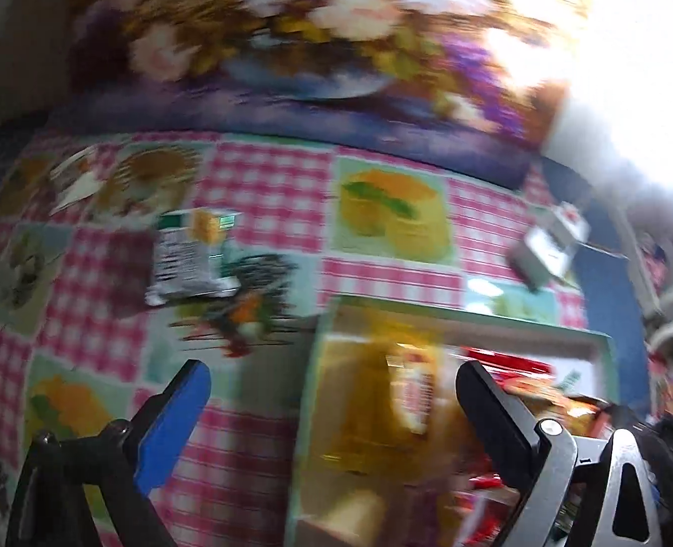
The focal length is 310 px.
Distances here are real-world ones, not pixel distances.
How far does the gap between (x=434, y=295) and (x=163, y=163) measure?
292mm

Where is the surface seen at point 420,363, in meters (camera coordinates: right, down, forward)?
(0.049, 0.052, 0.169)

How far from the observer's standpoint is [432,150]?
0.991 ft

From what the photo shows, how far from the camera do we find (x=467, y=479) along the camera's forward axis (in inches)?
5.43

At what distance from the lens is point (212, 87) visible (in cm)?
25.6

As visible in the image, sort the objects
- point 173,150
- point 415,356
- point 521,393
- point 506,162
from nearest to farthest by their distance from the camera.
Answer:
point 521,393 < point 415,356 < point 173,150 < point 506,162

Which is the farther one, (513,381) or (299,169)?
(299,169)

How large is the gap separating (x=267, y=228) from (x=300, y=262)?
0.138ft

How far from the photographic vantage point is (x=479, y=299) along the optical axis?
0.245 m

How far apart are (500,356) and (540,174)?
333 millimetres

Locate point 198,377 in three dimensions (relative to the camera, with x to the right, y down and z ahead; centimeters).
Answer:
(-4.9, 3.7, 9.6)

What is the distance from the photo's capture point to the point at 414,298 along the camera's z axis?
0.237m

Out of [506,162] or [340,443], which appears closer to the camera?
[340,443]

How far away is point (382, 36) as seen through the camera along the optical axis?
0.713 ft

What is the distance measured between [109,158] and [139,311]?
20.7cm

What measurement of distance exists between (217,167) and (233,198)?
47 millimetres

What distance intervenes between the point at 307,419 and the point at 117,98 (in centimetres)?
39.0

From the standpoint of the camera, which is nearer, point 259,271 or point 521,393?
point 521,393

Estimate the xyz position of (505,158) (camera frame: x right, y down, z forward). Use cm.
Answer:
(19.6, -13.3, 29.7)

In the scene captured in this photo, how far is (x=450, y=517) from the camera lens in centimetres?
12.8

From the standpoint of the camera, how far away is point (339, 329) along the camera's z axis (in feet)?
0.692

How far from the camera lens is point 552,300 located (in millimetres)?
258

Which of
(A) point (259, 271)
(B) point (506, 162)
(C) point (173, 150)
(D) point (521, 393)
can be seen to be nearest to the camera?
(D) point (521, 393)
